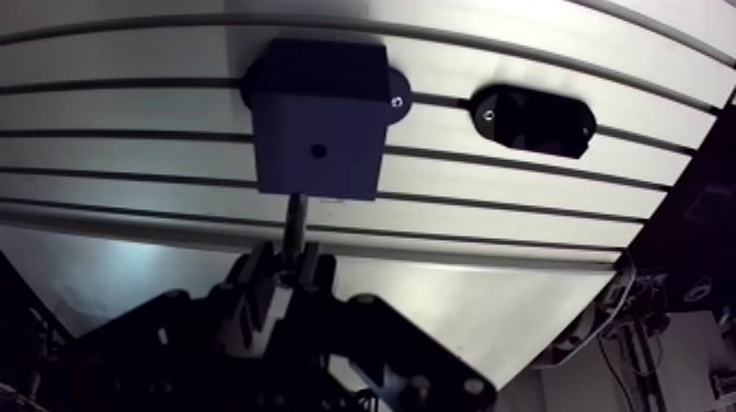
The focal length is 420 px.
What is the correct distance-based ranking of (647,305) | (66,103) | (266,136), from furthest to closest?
(647,305), (66,103), (266,136)

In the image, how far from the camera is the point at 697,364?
214.1 centimetres

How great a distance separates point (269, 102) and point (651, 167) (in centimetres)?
33.9

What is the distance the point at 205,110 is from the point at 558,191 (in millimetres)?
308

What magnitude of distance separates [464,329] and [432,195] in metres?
0.244

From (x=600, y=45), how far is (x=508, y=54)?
0.071 m

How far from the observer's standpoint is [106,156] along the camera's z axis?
324mm

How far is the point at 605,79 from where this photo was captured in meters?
0.265

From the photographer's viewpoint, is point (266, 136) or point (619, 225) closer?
point (266, 136)

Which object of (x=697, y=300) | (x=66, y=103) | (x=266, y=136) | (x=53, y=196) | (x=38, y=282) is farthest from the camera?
(x=697, y=300)

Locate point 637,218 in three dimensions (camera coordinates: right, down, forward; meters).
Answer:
(0.297, 0.001, 0.385)

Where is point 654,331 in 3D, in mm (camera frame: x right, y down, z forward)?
(1716, 672, 1976)

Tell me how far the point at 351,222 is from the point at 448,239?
3.88 inches

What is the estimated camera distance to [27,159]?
1.055 ft

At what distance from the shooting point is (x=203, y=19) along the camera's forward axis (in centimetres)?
24.5

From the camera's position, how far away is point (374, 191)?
260 millimetres

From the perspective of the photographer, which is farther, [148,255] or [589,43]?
[148,255]

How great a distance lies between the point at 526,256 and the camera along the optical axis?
1.402 feet

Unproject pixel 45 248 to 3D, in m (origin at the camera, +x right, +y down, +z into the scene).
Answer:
(-0.392, 0.038, 0.408)

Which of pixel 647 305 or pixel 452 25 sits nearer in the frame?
pixel 452 25

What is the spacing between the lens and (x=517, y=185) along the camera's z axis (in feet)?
1.147

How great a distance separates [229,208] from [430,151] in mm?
187

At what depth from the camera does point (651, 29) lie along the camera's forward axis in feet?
0.760
